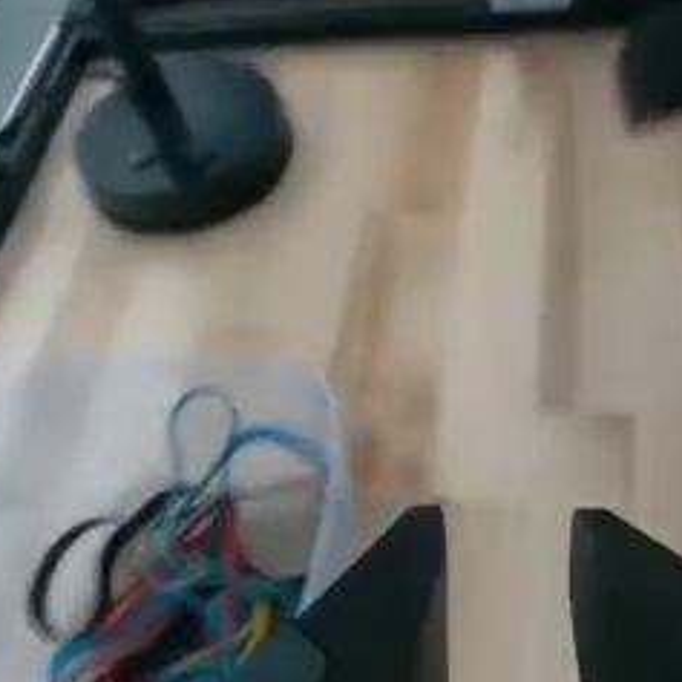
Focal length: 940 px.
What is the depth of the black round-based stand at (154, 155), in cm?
53.3
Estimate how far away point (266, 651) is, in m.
0.07
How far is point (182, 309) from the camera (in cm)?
49.3
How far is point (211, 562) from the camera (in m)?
0.38
